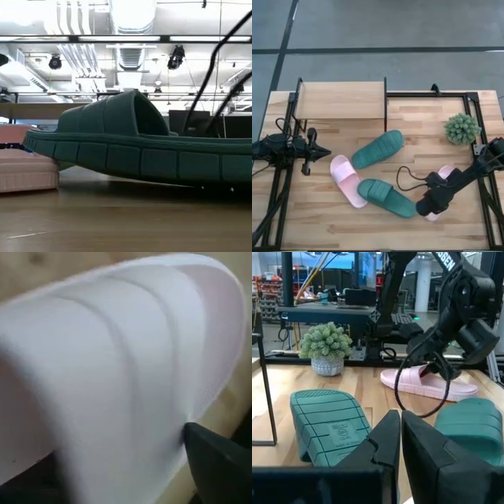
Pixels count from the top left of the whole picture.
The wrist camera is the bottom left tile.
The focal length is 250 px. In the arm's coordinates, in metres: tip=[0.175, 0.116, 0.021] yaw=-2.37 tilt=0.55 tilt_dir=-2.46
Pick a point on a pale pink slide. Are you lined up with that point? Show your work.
Pale pink slide: pixel (72, 391)
Going straight down, the gripper lands at: (149, 433)
Gap right in the picture ≈ -0.036 m
Gap up in the picture ≈ 0.031 m
Picture right, in the arm's axes = (cos(yaw), sin(yaw)) = (cos(-2.37), sin(-2.37)) = (-0.717, -0.697)
Picture up, in the arm's axes = (-sin(yaw), cos(yaw)) = (0.697, -0.717)
Move = gap right × picture right + gap up × picture up = -0.036 × (-0.717, -0.697) + 0.031 × (0.697, -0.717) = (0.047, 0.003) m
Target = tip + move = (0.175, 0.116) + (0.047, 0.003) = (0.222, 0.119) m
Length of the move = √(0.047² + 0.003²) = 0.047 m
Lined up (within 0.02 m)? 0.047 ≥ 0.02, so no
